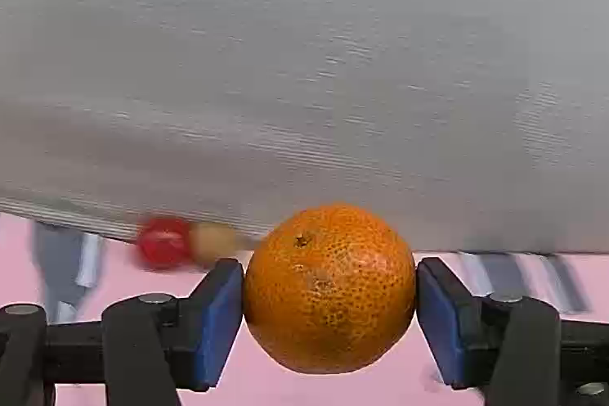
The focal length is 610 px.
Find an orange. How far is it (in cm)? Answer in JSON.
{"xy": [330, 281], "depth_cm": 13.2}
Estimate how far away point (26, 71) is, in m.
0.292
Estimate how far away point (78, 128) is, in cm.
31.2
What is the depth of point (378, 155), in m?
0.351
